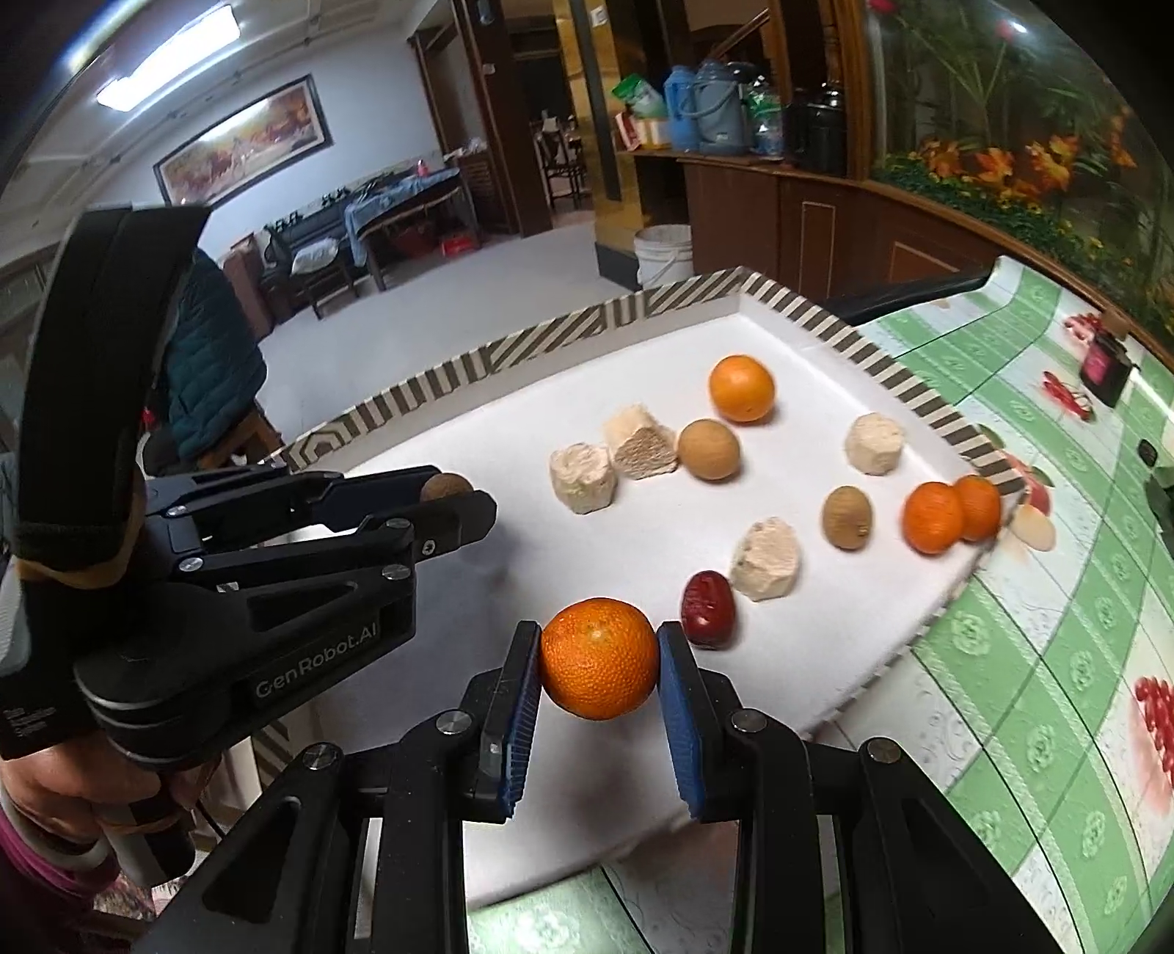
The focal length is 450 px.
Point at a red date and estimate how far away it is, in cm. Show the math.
Location: (706, 601)
Edges: (707, 571), (707, 647)
Apparent size = 647 - 571 = 76 px
Real size ~ 2.7 cm
Depth = focal length * real size / apparent size = 450 * 2.7 / 76 = 16.0 cm
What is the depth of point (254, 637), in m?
0.067
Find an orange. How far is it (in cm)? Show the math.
Location: (596, 650)
Edges: (591, 599), (607, 719)
Apparent size = sqrt((607 - 591)**2 + (719 - 599)**2) = 121 px
Real size ~ 3.1 cm
Depth = focal length * real size / apparent size = 450 * 3.1 / 121 = 11.5 cm
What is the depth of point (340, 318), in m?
2.775
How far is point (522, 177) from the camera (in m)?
2.781
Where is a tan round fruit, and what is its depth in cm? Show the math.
Location: (706, 448)
Edges: (677, 449), (739, 449)
Apparent size = 739 - 677 = 62 px
Real size ~ 2.7 cm
Depth = focal length * real size / apparent size = 450 * 2.7 / 62 = 19.6 cm
